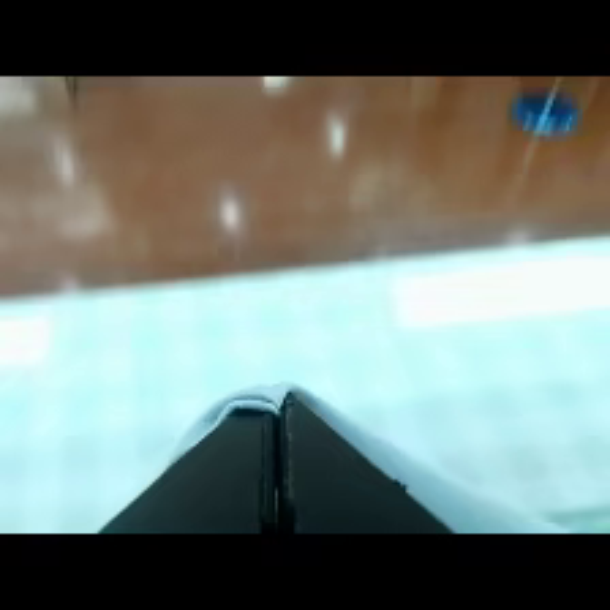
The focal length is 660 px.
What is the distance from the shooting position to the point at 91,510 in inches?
25.80

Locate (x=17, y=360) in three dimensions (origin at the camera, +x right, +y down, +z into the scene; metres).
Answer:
(-0.311, 0.053, 0.762)

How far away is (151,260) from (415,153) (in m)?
0.428

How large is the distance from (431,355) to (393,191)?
27.9 cm

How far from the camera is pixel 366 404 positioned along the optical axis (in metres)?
0.727

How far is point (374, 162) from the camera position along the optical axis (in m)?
0.973

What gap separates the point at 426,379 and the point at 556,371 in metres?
0.153

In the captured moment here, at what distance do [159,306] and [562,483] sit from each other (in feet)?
1.629

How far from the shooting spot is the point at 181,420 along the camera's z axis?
71.3cm

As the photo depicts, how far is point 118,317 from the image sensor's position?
0.801 metres

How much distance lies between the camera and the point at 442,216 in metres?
0.906

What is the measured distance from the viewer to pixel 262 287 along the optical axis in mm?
830

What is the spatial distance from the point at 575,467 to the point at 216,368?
40.1cm

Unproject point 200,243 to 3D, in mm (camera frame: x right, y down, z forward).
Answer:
(-113, -96, 876)

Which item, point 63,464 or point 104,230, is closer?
point 63,464

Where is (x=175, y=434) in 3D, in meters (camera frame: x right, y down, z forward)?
(-0.117, 0.128, 0.704)

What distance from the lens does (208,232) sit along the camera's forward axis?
888 millimetres

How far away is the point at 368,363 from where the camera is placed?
0.761m

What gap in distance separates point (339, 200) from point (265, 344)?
0.873ft

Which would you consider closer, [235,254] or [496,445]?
[496,445]

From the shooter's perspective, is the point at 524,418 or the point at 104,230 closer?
the point at 524,418
